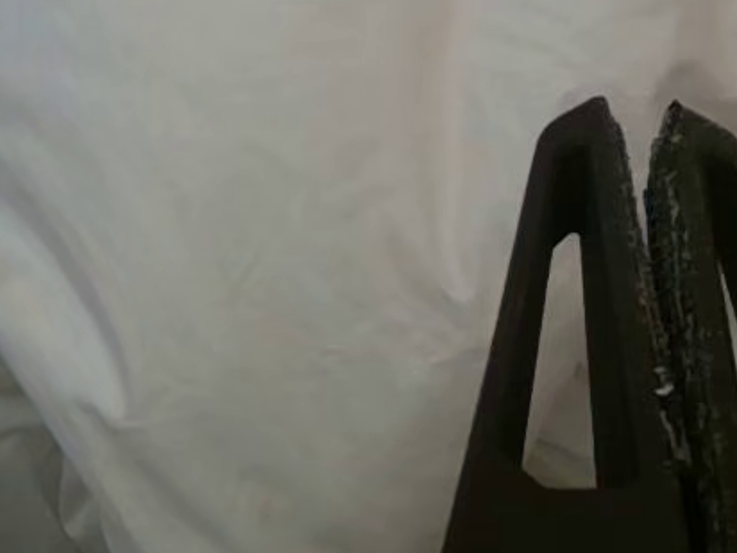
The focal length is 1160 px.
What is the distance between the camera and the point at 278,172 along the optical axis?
0.339 metres

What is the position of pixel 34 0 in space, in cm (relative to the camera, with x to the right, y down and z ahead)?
(-9.8, -8.3, 36.1)

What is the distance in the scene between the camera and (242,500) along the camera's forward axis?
35.4cm

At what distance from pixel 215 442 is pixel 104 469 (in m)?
0.032

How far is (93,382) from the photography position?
347 millimetres

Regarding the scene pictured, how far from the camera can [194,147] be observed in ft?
1.122

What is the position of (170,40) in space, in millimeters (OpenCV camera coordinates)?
(-56, -70, 348)

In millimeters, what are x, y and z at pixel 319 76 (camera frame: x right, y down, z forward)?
(-13, -59, 340)

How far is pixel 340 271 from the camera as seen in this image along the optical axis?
0.340 meters

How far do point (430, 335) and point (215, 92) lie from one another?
94mm

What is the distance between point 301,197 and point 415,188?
33 mm

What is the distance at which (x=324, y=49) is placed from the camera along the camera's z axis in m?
0.341

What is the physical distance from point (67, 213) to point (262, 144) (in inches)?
2.34

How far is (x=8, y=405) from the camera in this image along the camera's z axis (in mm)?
461

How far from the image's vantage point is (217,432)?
347 millimetres

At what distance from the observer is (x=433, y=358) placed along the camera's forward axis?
34.4 cm

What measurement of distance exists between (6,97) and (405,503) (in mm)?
171
